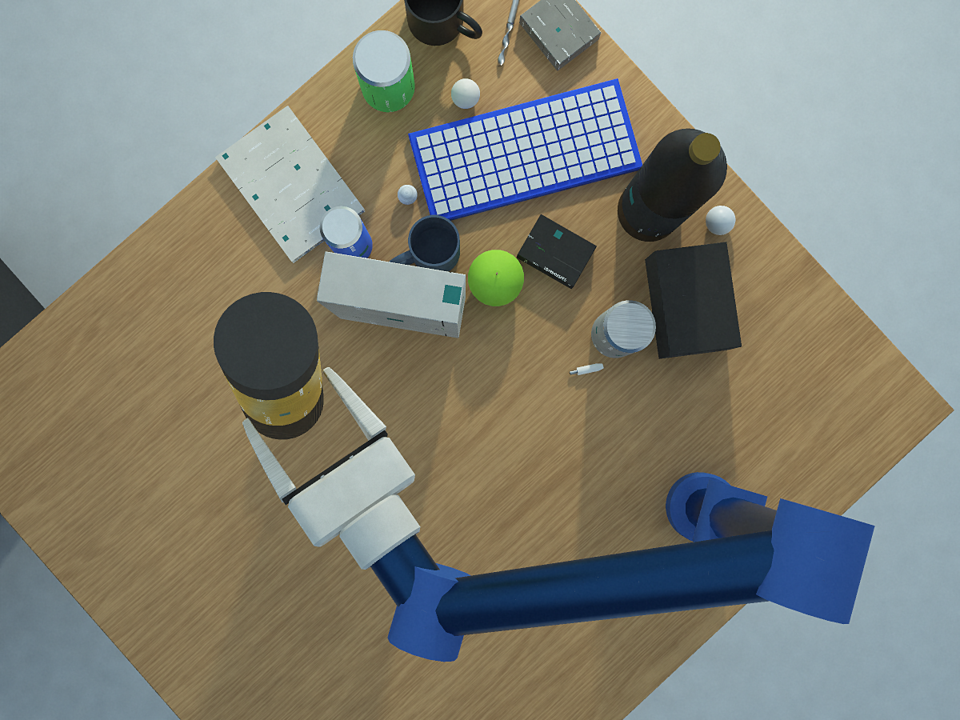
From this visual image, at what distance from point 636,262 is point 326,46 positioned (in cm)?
127.6

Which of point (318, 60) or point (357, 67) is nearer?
point (357, 67)

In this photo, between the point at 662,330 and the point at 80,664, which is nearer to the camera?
the point at 662,330

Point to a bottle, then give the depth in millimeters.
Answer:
(272, 363), 799 millimeters

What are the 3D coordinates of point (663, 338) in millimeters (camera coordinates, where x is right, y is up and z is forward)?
(244, 28, 1237)

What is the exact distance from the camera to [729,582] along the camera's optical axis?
0.73 meters

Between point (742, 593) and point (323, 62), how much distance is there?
184.9cm

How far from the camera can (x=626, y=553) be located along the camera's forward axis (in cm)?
80.1

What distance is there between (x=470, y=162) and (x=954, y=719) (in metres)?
1.81

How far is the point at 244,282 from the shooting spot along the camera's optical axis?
1.28 metres

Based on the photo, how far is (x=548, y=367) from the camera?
1.28m

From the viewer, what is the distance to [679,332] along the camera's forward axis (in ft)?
3.98

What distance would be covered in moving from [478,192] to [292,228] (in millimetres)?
258

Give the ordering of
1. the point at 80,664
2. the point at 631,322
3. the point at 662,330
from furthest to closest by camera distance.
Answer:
the point at 80,664 → the point at 662,330 → the point at 631,322

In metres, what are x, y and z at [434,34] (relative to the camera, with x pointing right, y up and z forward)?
(-0.062, 0.441, 1.266)

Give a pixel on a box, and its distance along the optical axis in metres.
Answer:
(556, 251), 1.262 metres

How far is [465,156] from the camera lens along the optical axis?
127.8cm

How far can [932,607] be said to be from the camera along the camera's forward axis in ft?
7.17

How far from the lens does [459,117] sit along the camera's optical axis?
1299mm
